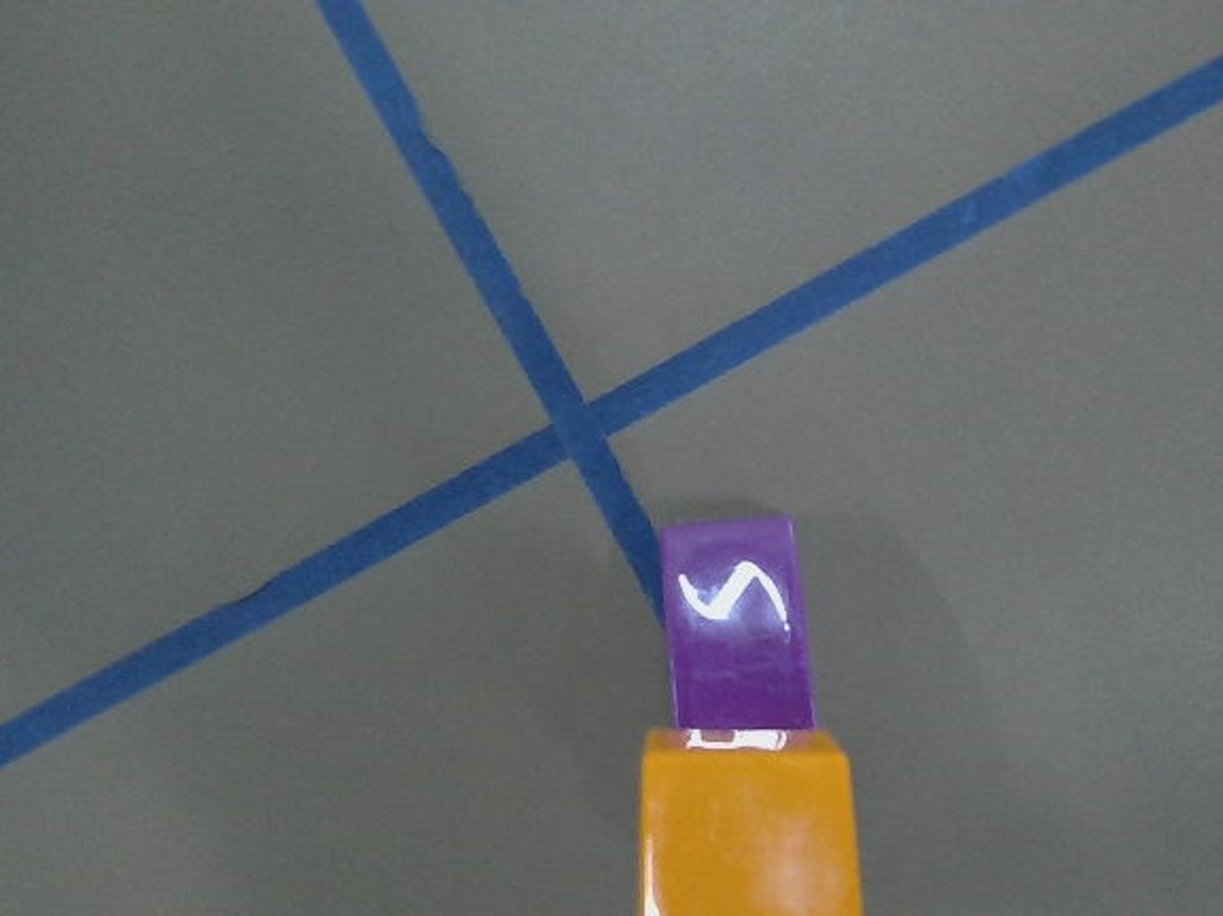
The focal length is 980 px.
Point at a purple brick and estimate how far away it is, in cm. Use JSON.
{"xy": [734, 620], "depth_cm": 22.0}
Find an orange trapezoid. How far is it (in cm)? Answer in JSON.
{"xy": [747, 870], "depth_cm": 14.7}
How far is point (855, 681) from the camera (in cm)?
24.7
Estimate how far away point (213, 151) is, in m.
0.252
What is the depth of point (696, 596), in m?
0.222
